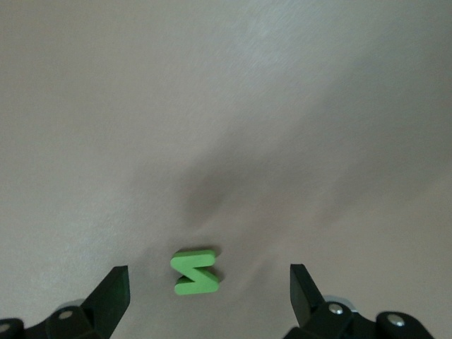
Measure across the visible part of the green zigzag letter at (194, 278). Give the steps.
Physical size ≈ 3.2 cm
Edge pixels: (192, 251), (196, 293)
Apparent size = √((196 - 192)² + (293 - 251)²) = 42 px
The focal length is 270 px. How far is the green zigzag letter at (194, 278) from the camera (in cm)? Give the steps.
Depth = focal length · physical size / apparent size = 270 · 3.2 / 42 = 20.6 cm
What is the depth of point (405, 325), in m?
0.091
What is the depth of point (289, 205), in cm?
19.3
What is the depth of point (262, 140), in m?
0.187
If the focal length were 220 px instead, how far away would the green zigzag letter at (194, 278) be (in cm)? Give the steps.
Depth = focal length · physical size / apparent size = 220 · 3.2 / 42 = 16.8 cm
